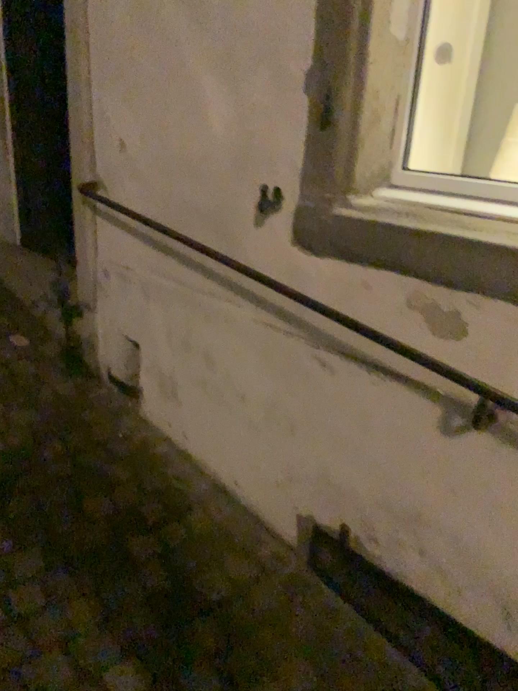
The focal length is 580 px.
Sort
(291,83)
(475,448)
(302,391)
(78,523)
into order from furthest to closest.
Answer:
(78,523) > (302,391) > (291,83) > (475,448)

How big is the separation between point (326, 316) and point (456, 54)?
3.24 ft

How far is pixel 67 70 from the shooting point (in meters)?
2.12

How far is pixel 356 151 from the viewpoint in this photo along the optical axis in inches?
53.0

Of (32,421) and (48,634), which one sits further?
(32,421)

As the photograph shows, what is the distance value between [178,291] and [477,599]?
3.95 ft

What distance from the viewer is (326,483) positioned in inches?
60.9

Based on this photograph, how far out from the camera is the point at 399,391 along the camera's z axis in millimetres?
1322

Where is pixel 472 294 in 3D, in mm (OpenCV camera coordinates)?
(430, -88, 1163)

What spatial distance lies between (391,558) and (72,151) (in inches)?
70.5

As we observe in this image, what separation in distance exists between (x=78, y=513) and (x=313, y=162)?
1197 millimetres

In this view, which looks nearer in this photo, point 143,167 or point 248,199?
point 248,199

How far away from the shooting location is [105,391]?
2283 mm

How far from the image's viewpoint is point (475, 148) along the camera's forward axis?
202 cm

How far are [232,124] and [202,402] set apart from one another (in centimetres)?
86

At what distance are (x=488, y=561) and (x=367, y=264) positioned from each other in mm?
697

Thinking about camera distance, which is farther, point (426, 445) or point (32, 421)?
point (32, 421)

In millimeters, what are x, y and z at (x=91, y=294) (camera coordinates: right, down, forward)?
(-670, -176, 2334)

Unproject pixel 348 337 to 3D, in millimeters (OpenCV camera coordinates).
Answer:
(219, -1, 1407)

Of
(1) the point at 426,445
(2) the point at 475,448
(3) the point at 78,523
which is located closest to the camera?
(2) the point at 475,448

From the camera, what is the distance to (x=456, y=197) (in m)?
1.38

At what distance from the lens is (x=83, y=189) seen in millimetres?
2164

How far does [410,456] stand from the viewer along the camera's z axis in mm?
1330
